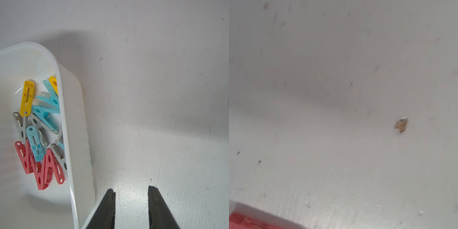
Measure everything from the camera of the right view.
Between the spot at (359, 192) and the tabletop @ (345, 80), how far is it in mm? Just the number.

78

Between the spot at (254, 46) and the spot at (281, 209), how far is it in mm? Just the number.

108

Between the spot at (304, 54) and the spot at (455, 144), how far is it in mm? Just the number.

127

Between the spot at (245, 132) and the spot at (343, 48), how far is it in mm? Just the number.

85

